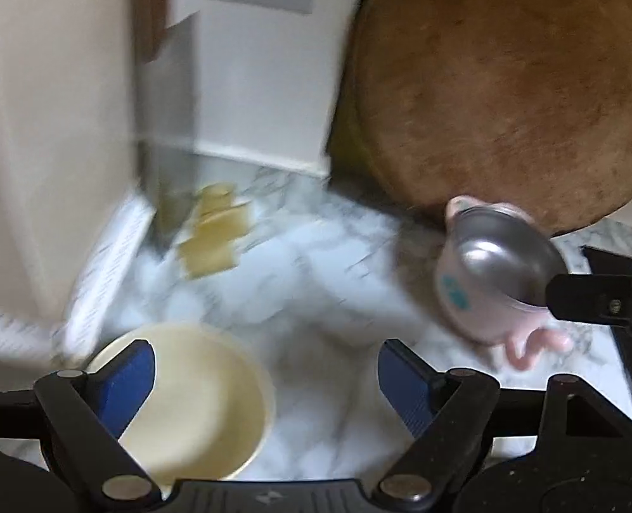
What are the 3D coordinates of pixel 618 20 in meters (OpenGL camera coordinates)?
(0.271, 0.199, -0.316)

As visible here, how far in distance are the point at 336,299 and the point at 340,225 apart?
0.325 ft

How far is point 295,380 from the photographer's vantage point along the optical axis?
0.35 meters

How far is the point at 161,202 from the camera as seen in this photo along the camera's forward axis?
0.37 metres

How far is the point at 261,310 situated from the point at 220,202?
0.11 m

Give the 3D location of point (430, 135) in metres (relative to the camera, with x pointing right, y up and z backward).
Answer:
(0.106, 0.109, -0.415)

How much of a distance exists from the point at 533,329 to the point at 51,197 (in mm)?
360

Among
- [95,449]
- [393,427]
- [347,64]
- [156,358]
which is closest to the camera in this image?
[95,449]

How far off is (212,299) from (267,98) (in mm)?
182

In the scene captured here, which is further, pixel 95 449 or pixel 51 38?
pixel 51 38

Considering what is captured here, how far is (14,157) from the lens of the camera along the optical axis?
0.563 ft

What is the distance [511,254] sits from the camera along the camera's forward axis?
1.456 ft

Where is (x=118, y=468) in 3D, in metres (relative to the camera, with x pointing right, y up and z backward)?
(-0.029, -0.033, -0.063)

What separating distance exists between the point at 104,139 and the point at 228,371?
170 mm

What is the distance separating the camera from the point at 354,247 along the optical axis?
468 mm

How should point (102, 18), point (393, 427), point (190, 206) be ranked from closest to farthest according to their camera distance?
point (102, 18) < point (393, 427) < point (190, 206)

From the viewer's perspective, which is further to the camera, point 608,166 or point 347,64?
point 608,166

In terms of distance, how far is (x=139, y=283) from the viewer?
1.228 feet

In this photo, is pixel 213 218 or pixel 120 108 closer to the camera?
pixel 120 108

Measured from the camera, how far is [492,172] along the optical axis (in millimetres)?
446

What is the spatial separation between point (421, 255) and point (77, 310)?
0.33 meters

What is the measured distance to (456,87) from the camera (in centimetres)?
37.7

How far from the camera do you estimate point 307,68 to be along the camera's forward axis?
0.38 m
